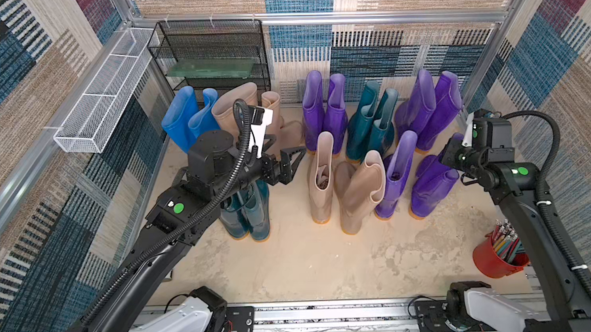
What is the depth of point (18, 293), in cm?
58.5
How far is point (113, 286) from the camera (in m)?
0.394
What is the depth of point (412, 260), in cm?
84.7
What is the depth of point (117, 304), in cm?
39.2
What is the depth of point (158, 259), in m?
0.415
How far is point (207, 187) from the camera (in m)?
0.462
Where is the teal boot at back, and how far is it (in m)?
(359, 124), 0.865 m
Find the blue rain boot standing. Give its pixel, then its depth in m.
(181, 110), 0.842 m
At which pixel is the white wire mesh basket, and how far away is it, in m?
(88, 126), 0.720 m
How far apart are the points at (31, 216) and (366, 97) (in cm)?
85.1
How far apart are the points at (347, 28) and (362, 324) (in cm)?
87.3
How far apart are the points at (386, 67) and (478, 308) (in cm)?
81.2
